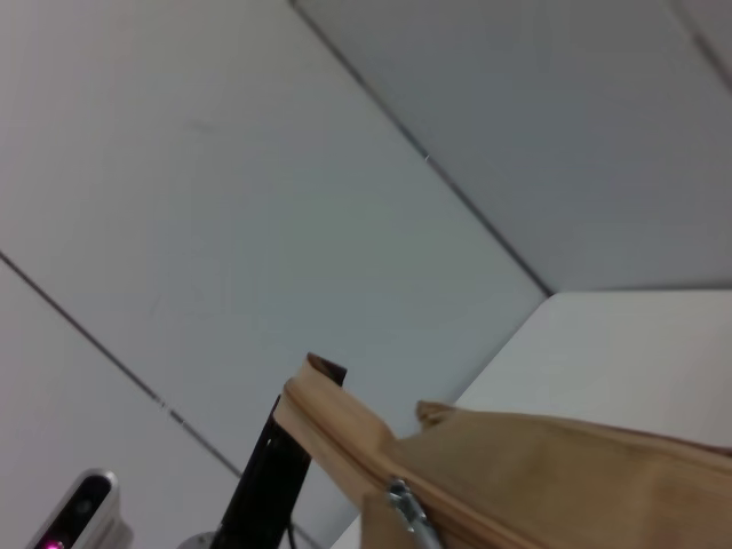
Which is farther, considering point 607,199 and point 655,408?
point 607,199

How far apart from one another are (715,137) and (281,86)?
46.5 cm

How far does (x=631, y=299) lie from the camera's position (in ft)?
2.272

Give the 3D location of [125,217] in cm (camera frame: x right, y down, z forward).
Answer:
(-26.3, -6.2, 73.8)

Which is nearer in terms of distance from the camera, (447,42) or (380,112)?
(447,42)

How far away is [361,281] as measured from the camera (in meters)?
0.807

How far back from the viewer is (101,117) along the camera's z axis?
0.731m

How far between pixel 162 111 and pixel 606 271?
0.499m

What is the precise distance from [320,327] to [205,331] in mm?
128

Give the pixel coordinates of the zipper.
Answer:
(343,439)

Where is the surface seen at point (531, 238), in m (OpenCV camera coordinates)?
(0.179, -0.043, 0.787)

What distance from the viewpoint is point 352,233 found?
804 mm

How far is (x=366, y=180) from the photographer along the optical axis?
31.82 inches

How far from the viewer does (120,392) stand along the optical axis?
737mm

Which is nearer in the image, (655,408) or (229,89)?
(655,408)

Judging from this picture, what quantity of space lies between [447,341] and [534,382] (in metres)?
0.148

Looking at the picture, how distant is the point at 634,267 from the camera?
0.680 meters

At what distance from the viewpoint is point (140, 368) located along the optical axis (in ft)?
2.434
